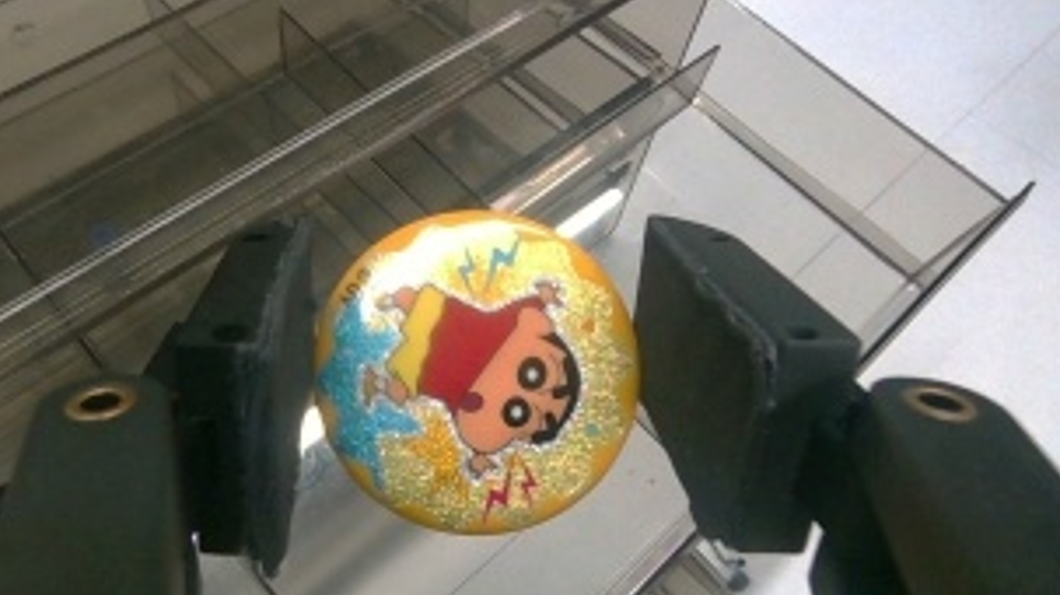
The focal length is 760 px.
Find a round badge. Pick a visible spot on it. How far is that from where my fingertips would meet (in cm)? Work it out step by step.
Where the fingertips would meet: at (460, 317), depth ≈ 10.8 cm
Round badge: at (474, 362), depth ≈ 9.6 cm
Ahead = object depth - fingertip depth = 9.6 - 10.8 = -1.2 cm
Right of the fingertips ≈ 0.1 cm
Down from the fingertips ≈ 0.6 cm
Straight-line distance = √(ahead² + right² + down²) = √((-1.2)² + 0.1² + 0.6²) = 1.3 cm
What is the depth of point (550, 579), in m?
0.20
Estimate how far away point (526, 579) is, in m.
0.20
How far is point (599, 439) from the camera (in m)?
0.10
